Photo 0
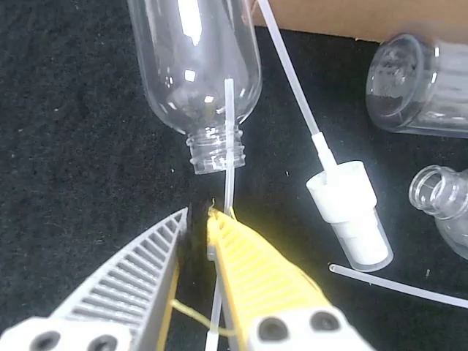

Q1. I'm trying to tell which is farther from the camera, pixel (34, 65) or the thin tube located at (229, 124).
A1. Pixel (34, 65).

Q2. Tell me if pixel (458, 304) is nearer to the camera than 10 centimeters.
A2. Nope.

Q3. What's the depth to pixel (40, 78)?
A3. Around 14.5 centimeters.

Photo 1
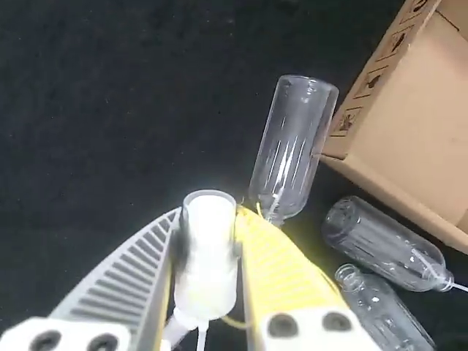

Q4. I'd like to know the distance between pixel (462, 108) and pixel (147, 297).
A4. Around 29.8 centimeters.

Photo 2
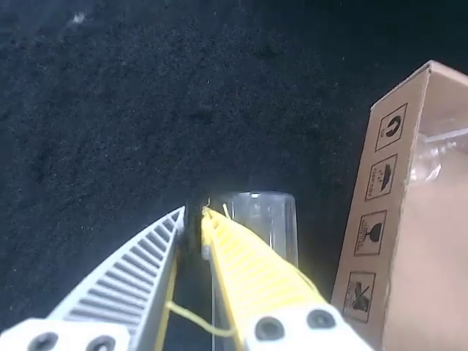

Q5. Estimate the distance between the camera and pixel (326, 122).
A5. Around 22.7 centimeters.

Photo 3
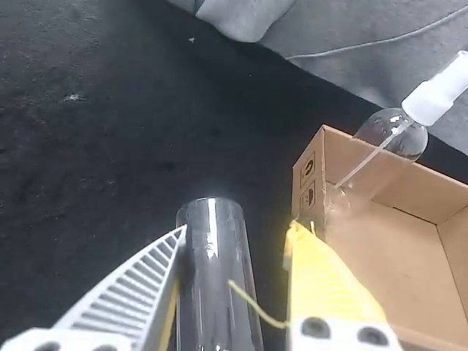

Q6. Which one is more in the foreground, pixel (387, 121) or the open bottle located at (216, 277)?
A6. The open bottle located at (216, 277).

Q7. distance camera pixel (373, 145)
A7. Around 24.0 centimeters.

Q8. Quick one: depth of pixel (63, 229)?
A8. Around 20.3 centimeters.

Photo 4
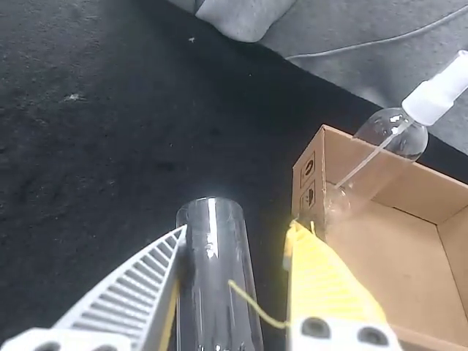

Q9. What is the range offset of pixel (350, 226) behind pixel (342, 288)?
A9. Around 18.4 centimeters.

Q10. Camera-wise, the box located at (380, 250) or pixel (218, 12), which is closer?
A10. The box located at (380, 250).

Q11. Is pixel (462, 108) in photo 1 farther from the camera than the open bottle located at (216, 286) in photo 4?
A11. Yep.

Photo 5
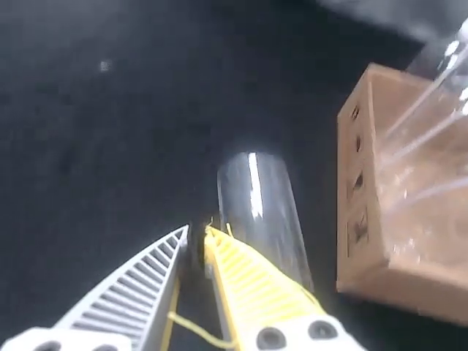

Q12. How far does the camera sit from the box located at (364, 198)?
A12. Around 19.9 centimeters.

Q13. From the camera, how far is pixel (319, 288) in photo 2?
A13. Around 19.5 centimeters.

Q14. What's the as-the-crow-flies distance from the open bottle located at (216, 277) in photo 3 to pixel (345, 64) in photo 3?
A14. Around 33.5 centimeters.

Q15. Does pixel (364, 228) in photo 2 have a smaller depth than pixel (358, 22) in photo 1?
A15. Yep.

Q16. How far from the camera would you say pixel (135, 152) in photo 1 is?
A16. Around 24.9 centimeters.

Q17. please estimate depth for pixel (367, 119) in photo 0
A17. Around 15.7 centimeters.

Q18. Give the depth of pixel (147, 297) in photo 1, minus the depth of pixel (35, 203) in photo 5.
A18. -11.1 centimeters.

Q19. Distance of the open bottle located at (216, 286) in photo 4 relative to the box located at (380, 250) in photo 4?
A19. Around 17.1 centimeters.

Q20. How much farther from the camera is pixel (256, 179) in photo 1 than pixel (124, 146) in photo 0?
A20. 10.6 centimeters.

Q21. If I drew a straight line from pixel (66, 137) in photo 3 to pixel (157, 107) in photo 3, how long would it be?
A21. Around 8.3 centimeters.

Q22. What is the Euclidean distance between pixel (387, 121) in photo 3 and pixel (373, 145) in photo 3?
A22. Around 2.0 centimeters.

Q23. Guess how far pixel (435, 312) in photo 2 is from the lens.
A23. Around 20.0 centimeters.

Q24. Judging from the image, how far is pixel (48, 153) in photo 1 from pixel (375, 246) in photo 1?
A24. Around 24.6 centimeters.

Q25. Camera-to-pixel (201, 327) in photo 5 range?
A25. Around 17.3 centimeters.

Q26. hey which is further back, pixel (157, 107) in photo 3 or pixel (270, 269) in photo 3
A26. Pixel (157, 107) in photo 3.

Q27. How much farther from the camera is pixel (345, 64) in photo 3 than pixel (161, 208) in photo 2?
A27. 21.3 centimeters.

